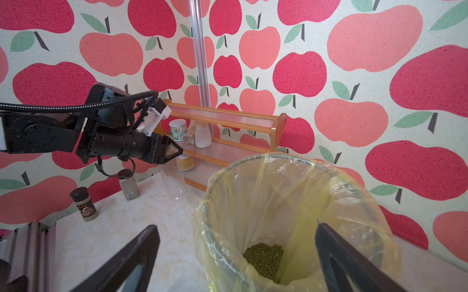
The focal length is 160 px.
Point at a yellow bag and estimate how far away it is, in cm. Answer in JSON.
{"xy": [270, 197], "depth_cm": 35.1}
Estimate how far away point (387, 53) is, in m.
0.41
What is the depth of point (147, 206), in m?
0.60
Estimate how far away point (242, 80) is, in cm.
72.1
